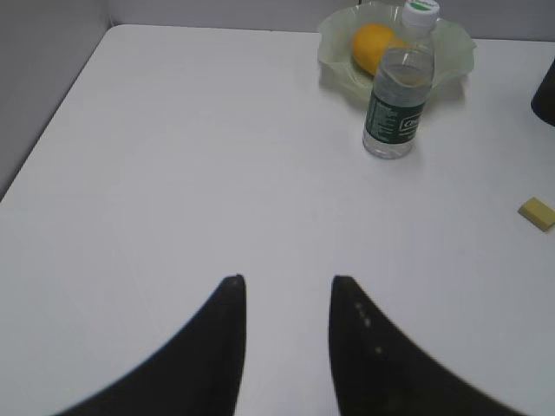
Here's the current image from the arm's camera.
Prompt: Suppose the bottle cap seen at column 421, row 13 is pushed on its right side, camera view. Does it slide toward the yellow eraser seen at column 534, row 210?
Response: no

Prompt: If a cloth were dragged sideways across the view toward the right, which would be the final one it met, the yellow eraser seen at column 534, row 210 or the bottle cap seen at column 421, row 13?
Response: the yellow eraser

